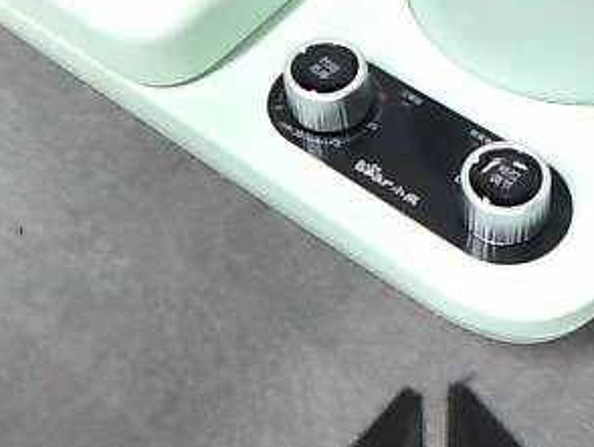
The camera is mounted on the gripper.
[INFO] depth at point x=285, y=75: 35.2 centimetres
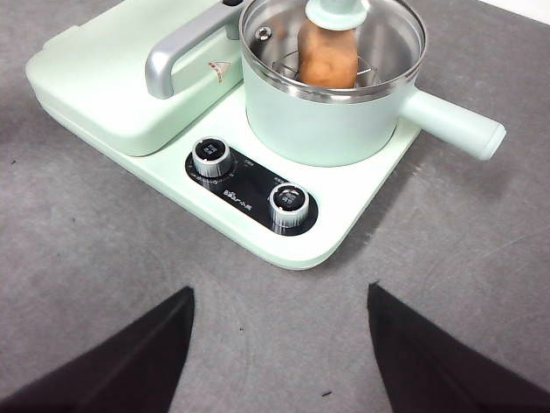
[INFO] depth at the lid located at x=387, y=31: 35.9 centimetres
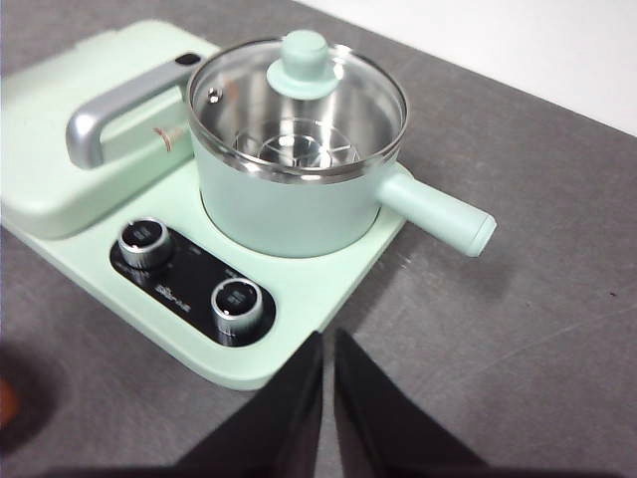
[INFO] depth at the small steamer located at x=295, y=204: 29.4 centimetres
